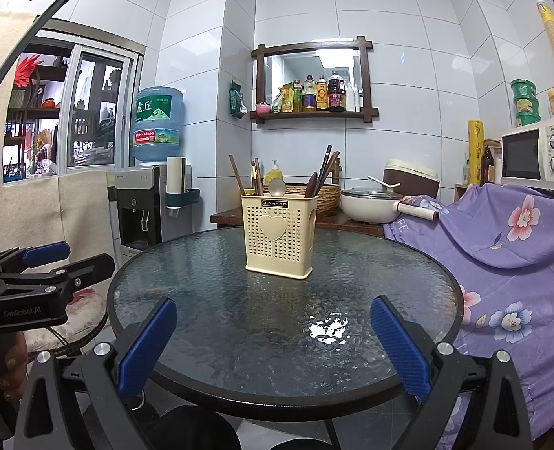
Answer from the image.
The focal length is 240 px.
Prompt: Checking: how far is the spot at <334, 244> from my camera right now? Use inches. Round it. Reply in plain English.
Response: Its depth is about 28 inches.

Prompt: Check which of the spot at <316, 302> and the spot at <309, 154> is farther from the camera. Reply in plain English.
Response: The spot at <309, 154> is deeper.

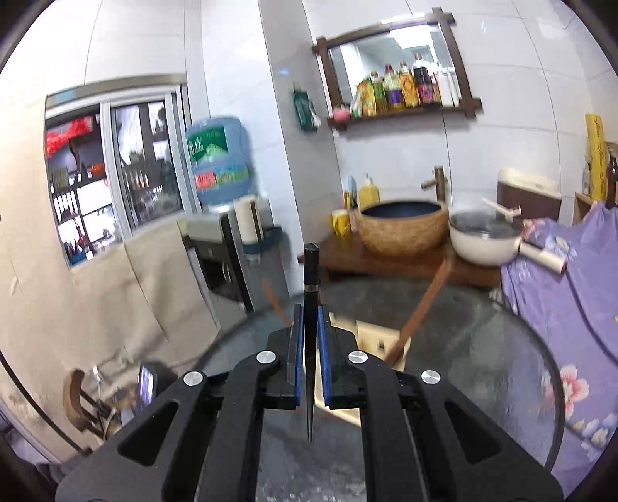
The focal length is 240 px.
Prompt: Checking: how far is the spot at <365, 173> from my camera right now? Use inches. Round it. Reply in plain English.
Response: Its depth is about 46 inches.

Prompt: Check which of the spot at <335, 375> and the spot at <247, 244> is farther from the camera. Reply in plain English.
Response: The spot at <247, 244> is deeper.

